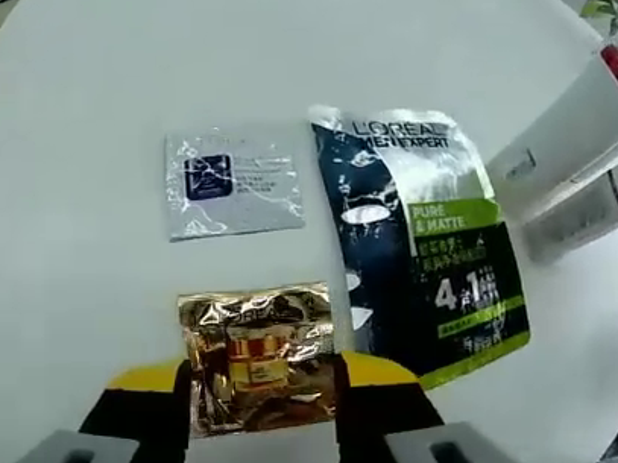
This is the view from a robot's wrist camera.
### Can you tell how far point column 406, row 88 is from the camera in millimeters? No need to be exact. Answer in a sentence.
Along the camera's viewing axis, point column 406, row 88 is 199 millimetres out.

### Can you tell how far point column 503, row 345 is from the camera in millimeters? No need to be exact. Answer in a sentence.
Along the camera's viewing axis, point column 503, row 345 is 152 millimetres out.

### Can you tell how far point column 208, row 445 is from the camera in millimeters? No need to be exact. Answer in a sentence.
Along the camera's viewing axis, point column 208, row 445 is 107 millimetres out.

